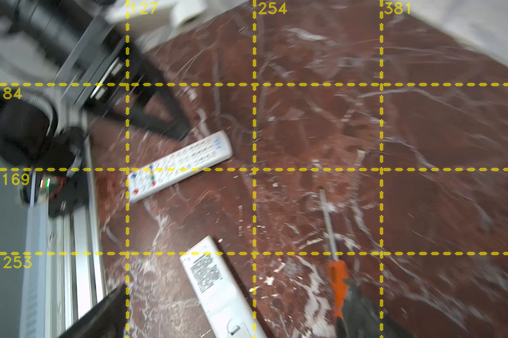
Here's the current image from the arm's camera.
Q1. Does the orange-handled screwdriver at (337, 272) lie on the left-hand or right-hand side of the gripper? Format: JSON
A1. {"result": "right"}

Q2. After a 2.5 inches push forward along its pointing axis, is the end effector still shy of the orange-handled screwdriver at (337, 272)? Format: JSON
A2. {"result": true}

